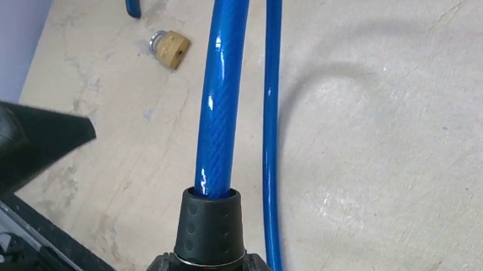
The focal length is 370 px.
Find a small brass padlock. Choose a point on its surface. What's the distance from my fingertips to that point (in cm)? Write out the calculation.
Where the fingertips would meet: at (210, 254), depth: about 14.8 cm
Small brass padlock: at (169, 44), depth: about 40.8 cm
Forward = object depth - fingertip depth = 40.8 - 14.8 = 26.0 cm
Right of the fingertips: about -4.9 cm
Down from the fingertips: about -18.9 cm
Distance = sqrt(forward^2 + right^2 + down^2) = sqrt(26.0^2 + (-4.9)^2 + (-18.9)^2) = 32.5 cm
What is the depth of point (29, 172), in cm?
21.5
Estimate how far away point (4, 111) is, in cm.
12.8
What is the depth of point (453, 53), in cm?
25.3
